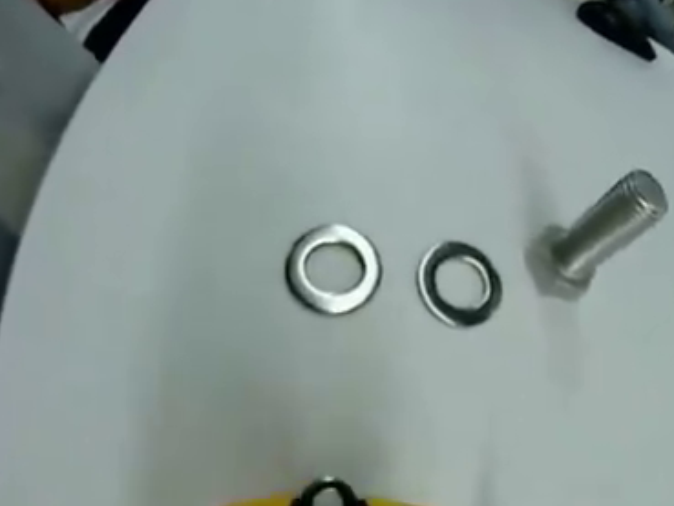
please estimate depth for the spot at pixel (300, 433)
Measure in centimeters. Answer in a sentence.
From the viewpoint of this photo, the spot at pixel (300, 433) is 11.8 cm away.
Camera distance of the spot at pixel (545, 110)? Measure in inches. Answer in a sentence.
In camera coordinates, the spot at pixel (545, 110) has a depth of 8.1 in.
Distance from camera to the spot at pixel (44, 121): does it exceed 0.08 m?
Yes.
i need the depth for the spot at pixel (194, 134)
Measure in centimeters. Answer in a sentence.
Seen from the camera, the spot at pixel (194, 134) lies at a depth of 17.7 cm.
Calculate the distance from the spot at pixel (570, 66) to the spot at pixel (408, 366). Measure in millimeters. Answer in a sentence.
Between the spot at pixel (570, 66) and the spot at pixel (408, 366), the distance is 277 mm.
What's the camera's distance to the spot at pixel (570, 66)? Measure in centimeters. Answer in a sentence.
Along the camera's viewing axis, the spot at pixel (570, 66) is 24.3 cm out.
